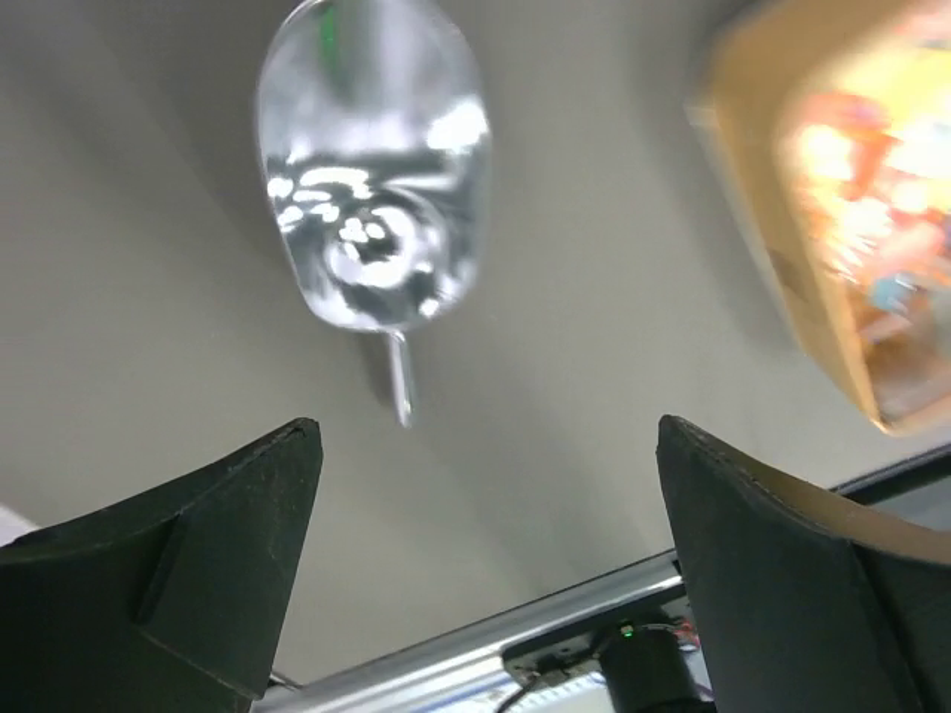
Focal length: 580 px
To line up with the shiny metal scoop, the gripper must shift left.
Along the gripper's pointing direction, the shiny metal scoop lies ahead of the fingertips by 61 mm.
